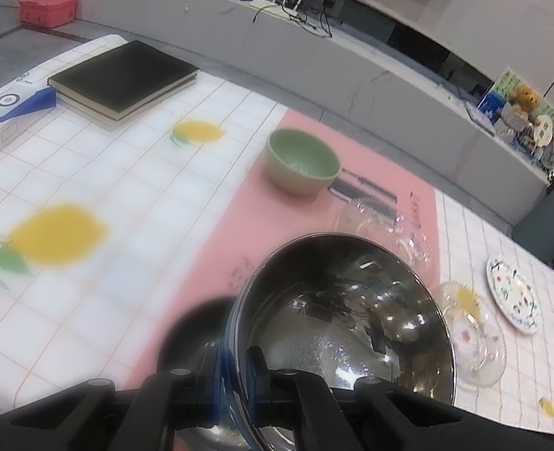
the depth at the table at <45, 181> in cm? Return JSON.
{"result_cm": 34.7}

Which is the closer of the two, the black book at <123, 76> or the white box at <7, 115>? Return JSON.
{"result": "white box"}

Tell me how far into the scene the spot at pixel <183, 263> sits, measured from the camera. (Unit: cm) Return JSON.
{"result_cm": 34.7}

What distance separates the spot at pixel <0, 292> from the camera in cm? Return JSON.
{"result_cm": 25.4}

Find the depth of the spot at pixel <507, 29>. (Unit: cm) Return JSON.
{"result_cm": 129.1}

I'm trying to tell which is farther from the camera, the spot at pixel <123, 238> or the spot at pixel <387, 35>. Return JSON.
{"result": "spot at pixel <387, 35>"}

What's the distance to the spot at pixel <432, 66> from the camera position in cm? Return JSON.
{"result_cm": 159.0}

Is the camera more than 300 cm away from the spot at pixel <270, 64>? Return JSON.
{"result": false}

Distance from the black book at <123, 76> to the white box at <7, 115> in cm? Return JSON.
{"result_cm": 18.5}

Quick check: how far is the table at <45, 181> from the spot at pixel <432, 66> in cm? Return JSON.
{"result_cm": 175.2}

